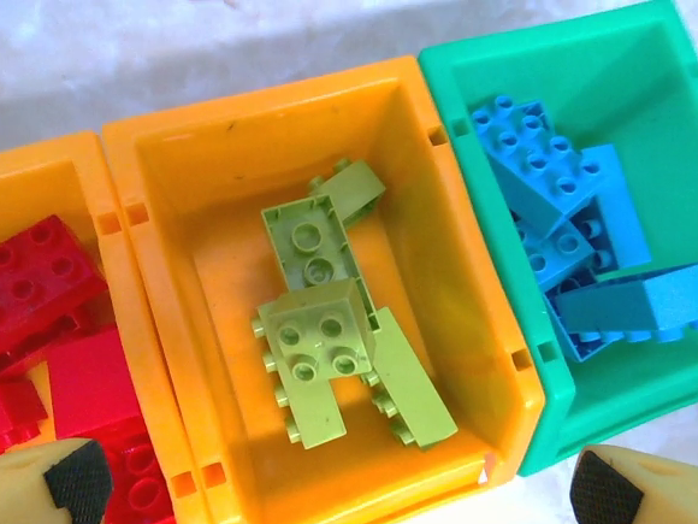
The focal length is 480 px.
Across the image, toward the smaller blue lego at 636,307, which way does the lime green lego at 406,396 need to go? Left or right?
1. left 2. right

2. right

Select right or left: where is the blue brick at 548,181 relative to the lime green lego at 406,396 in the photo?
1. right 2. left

1. right

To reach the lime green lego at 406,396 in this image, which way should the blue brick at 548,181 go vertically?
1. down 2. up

1. down

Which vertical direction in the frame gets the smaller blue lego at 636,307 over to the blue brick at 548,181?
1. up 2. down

1. up

